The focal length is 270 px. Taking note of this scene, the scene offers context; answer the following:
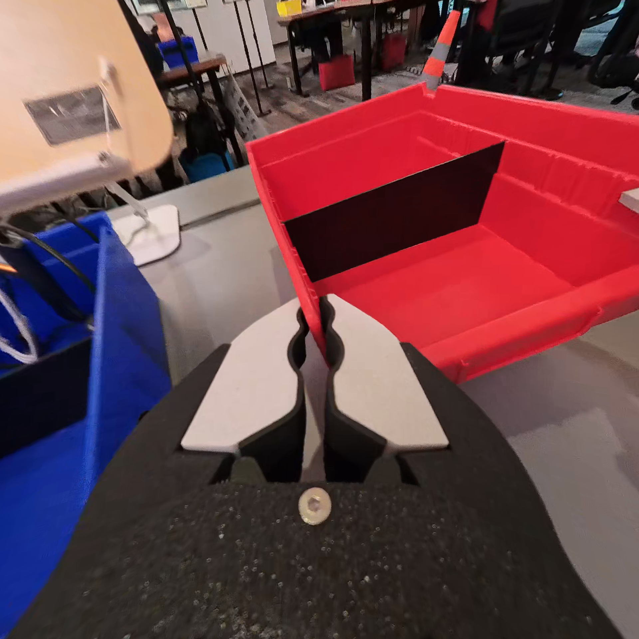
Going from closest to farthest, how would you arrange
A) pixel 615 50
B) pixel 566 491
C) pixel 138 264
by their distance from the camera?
1. pixel 566 491
2. pixel 138 264
3. pixel 615 50

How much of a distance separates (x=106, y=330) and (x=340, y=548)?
0.179 meters

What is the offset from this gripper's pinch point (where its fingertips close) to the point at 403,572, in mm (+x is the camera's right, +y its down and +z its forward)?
(15, 49, -102)

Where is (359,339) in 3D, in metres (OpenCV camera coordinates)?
(0.015, 0.007, 0.096)

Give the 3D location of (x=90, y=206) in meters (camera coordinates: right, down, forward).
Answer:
(-1.790, -0.880, 2.094)

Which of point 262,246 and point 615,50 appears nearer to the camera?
point 262,246

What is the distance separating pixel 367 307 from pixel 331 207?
88mm

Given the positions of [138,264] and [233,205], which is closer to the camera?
[138,264]

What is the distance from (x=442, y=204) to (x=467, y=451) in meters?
0.238

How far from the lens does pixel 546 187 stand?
0.201 m

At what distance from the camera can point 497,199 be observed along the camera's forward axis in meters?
0.243

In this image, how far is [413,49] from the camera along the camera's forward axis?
423.3cm

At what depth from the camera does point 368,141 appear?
0.315 meters

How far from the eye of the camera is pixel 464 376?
0.468 feet

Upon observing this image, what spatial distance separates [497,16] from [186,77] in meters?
2.050

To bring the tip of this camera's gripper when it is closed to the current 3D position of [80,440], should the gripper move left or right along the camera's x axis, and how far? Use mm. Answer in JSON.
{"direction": "left", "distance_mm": 196}

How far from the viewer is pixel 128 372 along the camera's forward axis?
167 millimetres

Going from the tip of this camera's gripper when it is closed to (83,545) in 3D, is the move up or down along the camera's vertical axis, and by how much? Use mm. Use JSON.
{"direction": "down", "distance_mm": 50}

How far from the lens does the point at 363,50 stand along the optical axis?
213.9cm

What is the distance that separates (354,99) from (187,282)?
12.241 ft

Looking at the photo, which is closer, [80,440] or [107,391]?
[107,391]

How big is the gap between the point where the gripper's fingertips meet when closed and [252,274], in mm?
209

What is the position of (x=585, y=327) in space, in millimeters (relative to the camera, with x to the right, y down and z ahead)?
(142, 5, 143)

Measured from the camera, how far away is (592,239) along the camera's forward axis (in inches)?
7.19

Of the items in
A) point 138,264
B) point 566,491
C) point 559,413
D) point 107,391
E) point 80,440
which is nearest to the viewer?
point 107,391

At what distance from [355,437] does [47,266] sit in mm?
344

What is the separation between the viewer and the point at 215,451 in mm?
62
